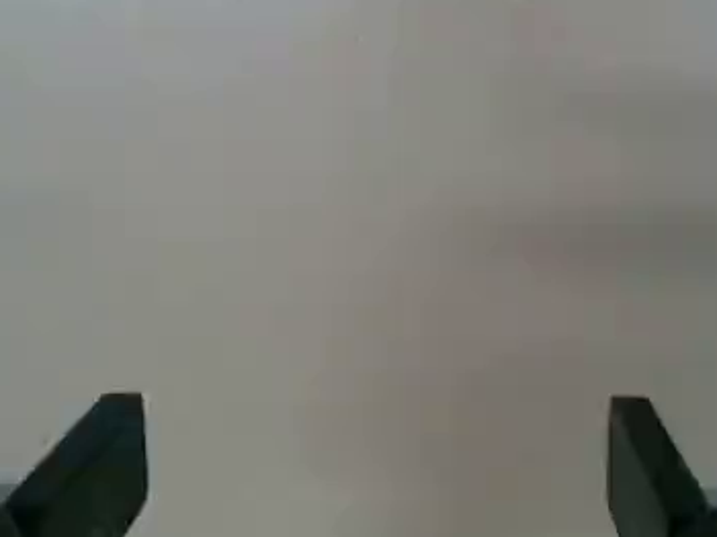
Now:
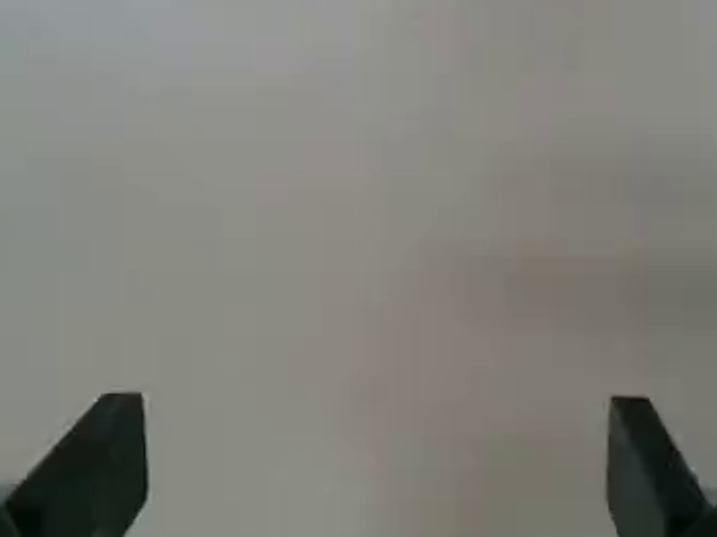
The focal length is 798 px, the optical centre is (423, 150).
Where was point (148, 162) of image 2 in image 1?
[81, 206]
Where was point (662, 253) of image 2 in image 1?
[628, 272]
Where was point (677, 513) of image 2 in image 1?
on the gripper
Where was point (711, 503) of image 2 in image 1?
on the gripper
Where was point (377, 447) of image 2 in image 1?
[342, 487]
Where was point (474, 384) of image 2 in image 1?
[439, 417]
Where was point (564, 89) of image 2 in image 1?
[517, 106]
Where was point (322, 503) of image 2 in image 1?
out of view
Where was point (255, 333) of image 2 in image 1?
[206, 377]
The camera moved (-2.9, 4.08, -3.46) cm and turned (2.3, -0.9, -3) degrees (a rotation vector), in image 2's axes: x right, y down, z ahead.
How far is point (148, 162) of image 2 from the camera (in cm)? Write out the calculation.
Match in image 1: (81, 206)
Lens distortion: small
With the camera's turn undone = (81, 206) rotated by (-2.3, 0.9, 3) degrees = (91, 220)
Shift in y = 220 − 162 = 58 px
Pixels from centre = 220 − 150 = 70 px
Depth = (focal length × move down − pixels from centre × move ahead) / shift = (798 × 4.08 − 70 × (-3.46)) / 58 = (3255.84 − (-242.2)) / 58 = 3498.04 / 58 = 60.3 cm
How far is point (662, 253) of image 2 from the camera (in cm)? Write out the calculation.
Match in image 1: (628, 272)
Lens distortion: small
With the camera's turn undone = (628, 272) rotated by (-2.3, 0.9, 3) degrees = (635, 317)
Shift in y = 317 − 253 = 64 px
Pixels from centre = 317 − 150 = 167 px
Depth = (focal length × move down − pixels from centre × move ahead) / shift = (798 × 4.08 − 167 × (-3.46)) / 64 = (3255.84 − (-577.82)) / 64 = 3833.66 / 64 = 59.9 cm
